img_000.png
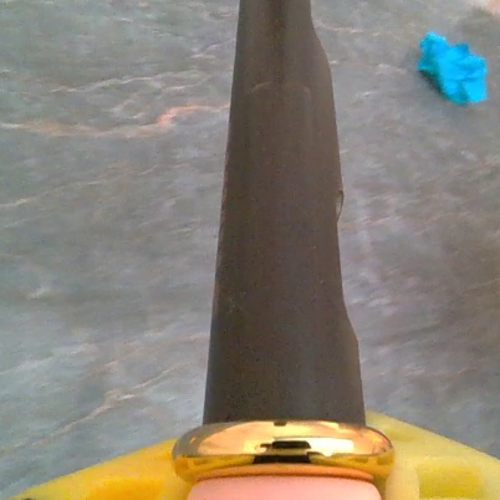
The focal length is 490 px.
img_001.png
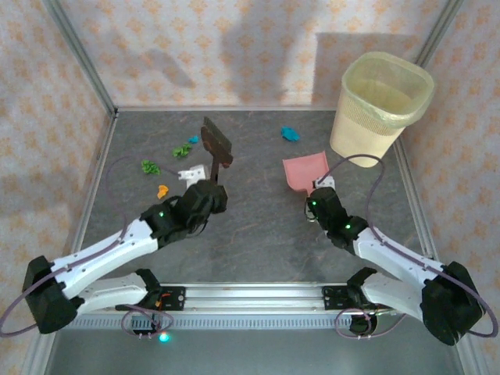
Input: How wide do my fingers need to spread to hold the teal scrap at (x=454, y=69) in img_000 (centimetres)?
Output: 6 centimeters
